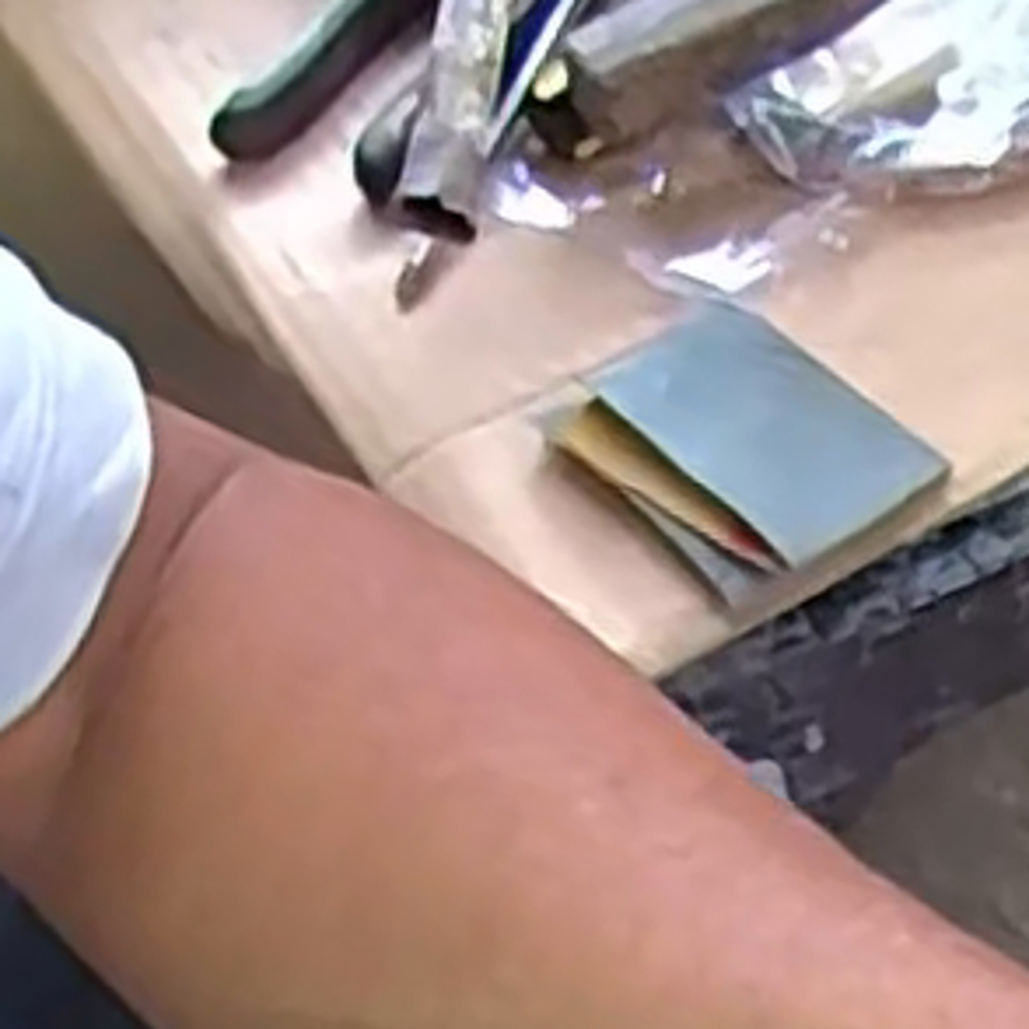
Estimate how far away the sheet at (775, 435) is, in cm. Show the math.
Opposite edges: (641, 342), (848, 543)
Physical span ≈ 6.3 cm
Span in the image = √((848 - 641)² + (543 - 342)²) = 289 px
Focal length ≈ 2170 px
Distance = focal length × physical span / span in the image = 2170 × 6.3 / 289 = 47.3 cm
